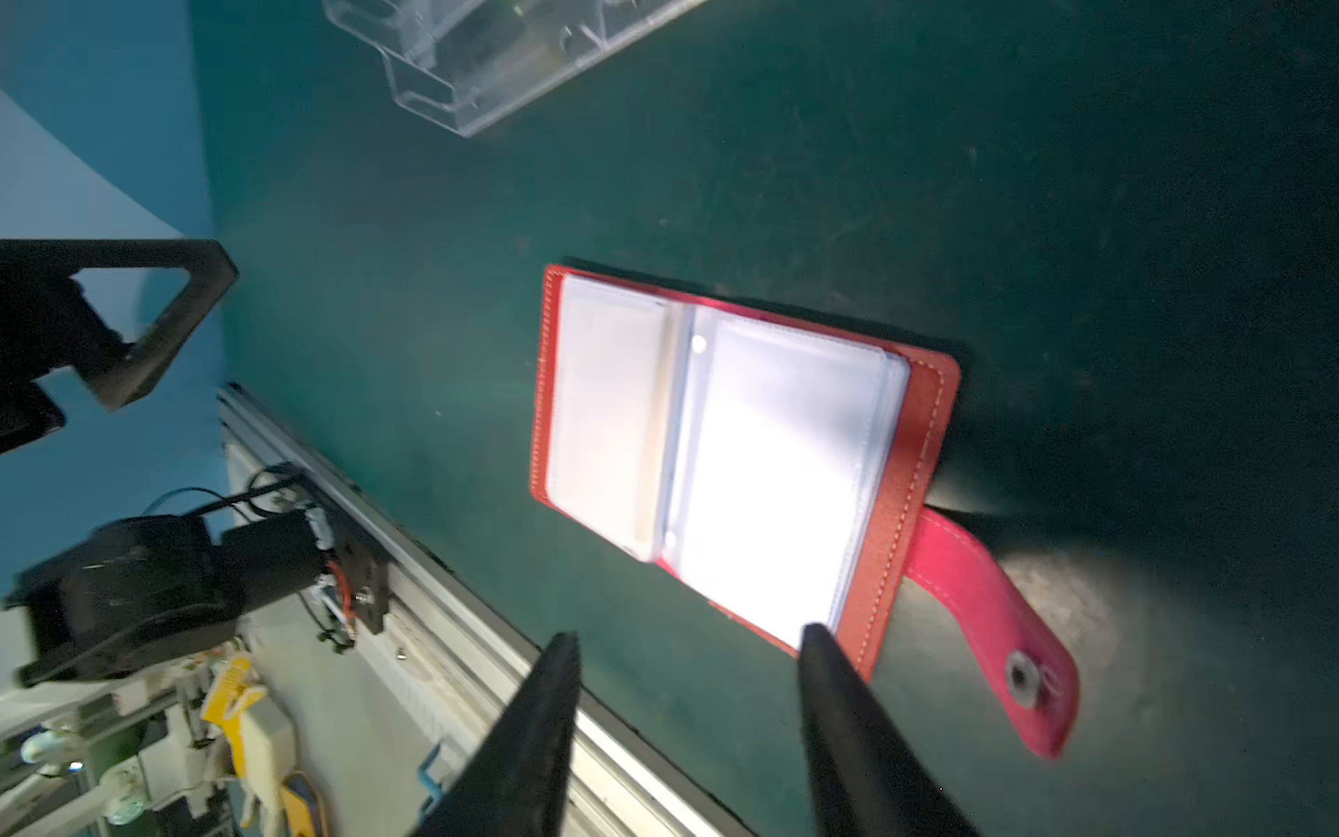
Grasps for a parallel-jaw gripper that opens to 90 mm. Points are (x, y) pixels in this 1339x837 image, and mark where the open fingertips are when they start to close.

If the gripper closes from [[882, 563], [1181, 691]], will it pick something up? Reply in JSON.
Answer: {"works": true}

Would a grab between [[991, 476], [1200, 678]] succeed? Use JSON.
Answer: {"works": false, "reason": "slips"}

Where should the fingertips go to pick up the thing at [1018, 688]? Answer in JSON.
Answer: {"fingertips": [[929, 576], [1105, 676]]}

